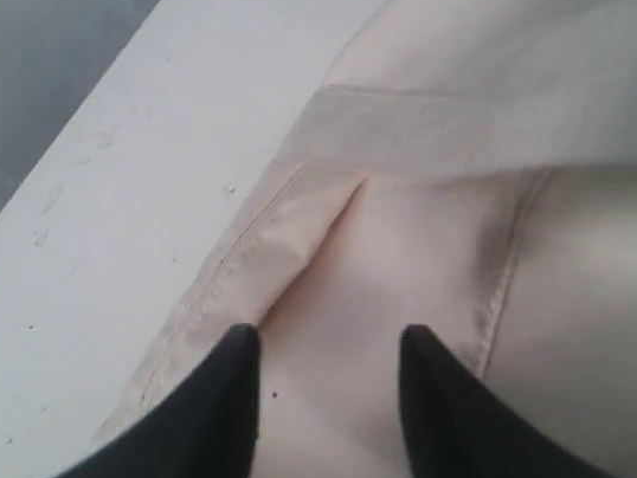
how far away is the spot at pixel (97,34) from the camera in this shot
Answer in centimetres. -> About 50.5cm
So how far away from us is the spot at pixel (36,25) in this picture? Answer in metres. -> About 0.467m
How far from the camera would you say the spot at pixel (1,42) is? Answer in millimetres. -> About 452mm
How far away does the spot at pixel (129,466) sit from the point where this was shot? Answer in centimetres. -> About 7.5cm
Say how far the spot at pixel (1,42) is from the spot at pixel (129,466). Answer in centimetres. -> About 47.4cm
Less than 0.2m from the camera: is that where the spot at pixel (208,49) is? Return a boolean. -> False
